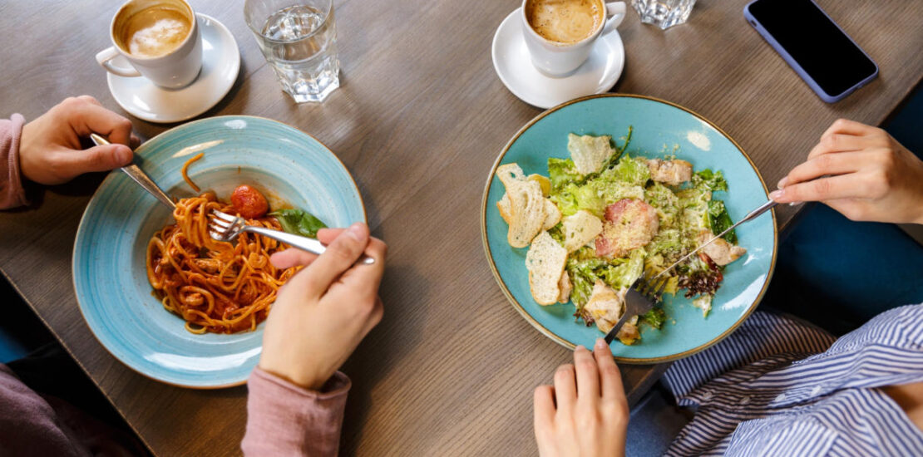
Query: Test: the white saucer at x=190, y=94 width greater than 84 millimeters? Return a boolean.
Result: True
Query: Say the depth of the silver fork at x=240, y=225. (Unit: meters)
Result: 0.634
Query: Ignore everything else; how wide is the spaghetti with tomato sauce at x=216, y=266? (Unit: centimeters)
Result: 14.3
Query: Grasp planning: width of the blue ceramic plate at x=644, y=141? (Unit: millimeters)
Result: 275
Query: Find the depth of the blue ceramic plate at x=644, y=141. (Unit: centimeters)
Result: 66.1
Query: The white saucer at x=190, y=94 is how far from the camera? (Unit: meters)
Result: 0.689
